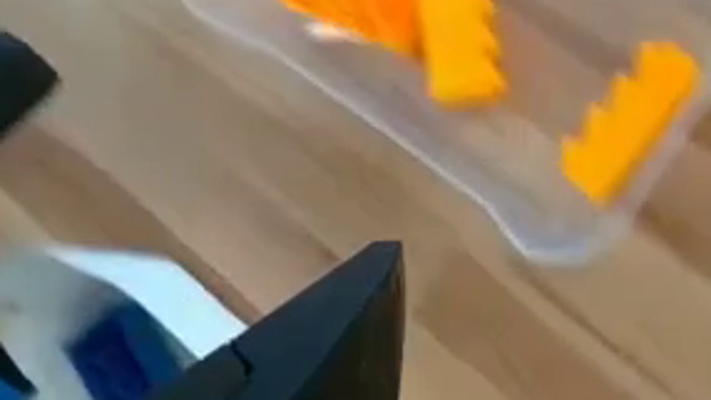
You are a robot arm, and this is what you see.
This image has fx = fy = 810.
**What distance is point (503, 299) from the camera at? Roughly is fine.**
35 cm.

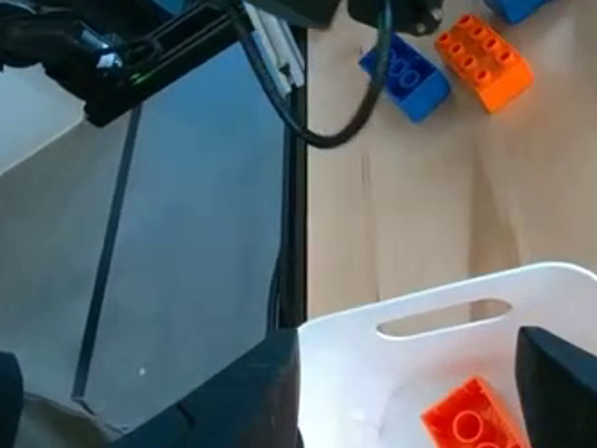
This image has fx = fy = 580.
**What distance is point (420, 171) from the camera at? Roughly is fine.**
35 cm.

